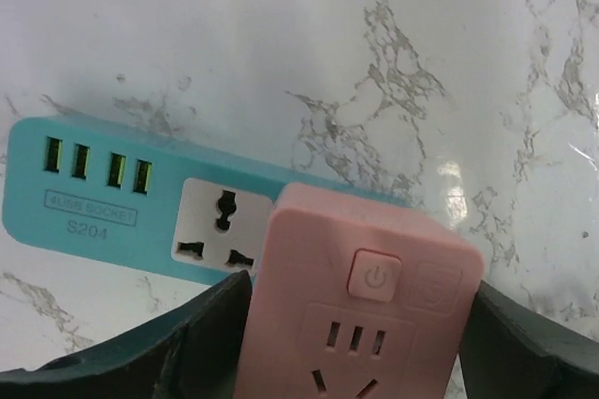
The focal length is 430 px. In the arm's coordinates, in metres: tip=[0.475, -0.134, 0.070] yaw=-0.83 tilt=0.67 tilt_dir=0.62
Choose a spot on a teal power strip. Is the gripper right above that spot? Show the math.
Teal power strip: at (97, 190)
Spot straight below the gripper: (350, 281)
Gap right in the picture ≈ -0.095 m
Gap up in the picture ≈ 0.030 m
Picture right, in the arm's axes = (cos(yaw), sin(yaw)) = (cos(-0.83), sin(-0.83)) = (0.675, -0.738)
Picture up, in the arm's axes = (-sin(yaw), cos(yaw)) = (0.738, 0.675)
Move = gap right · picture right + gap up · picture up = -0.095 · (0.675, -0.738) + 0.030 · (0.738, 0.675) = (-0.042, 0.090) m
Target = tip + move = (0.475, -0.134) + (-0.042, 0.090) = (0.433, -0.044) m
Length of the move = √((-0.042)² + 0.090²) = 0.099 m
Lined up (within 0.02 m)? 0.099 ≥ 0.02, so no
